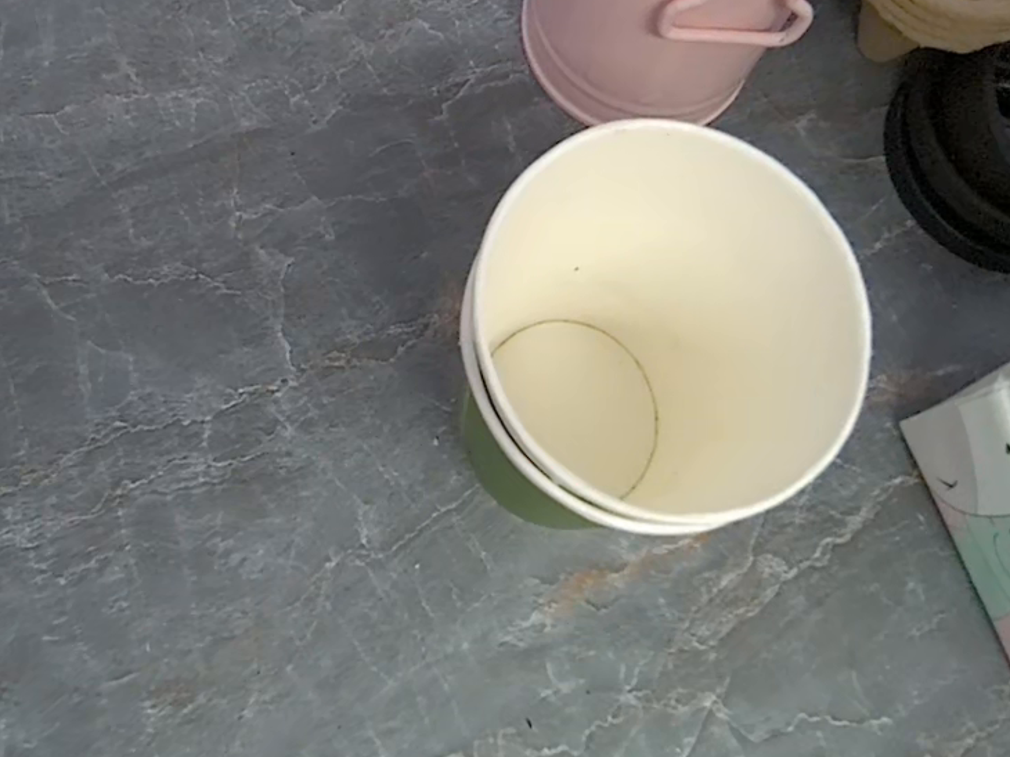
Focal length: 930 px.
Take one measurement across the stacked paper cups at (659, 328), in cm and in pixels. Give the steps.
Real size: about 9.2 cm
Endpoints: (458, 328), (869, 328)
Size in pixels = 869 - 458 = 411 px
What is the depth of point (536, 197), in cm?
22.3
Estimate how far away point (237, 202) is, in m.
0.345
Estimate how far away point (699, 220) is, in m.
0.242
